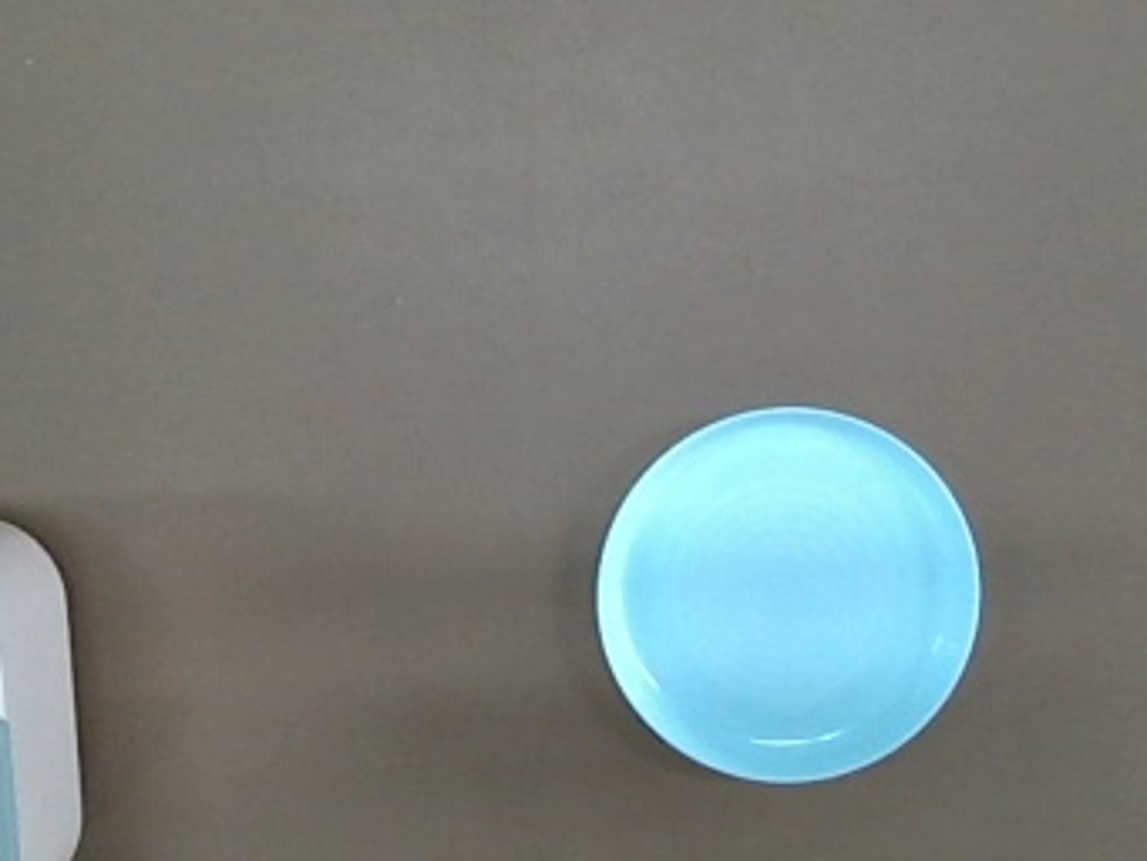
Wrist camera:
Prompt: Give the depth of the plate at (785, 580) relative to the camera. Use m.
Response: 0.64 meters

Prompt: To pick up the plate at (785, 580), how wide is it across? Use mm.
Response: 182 millimeters

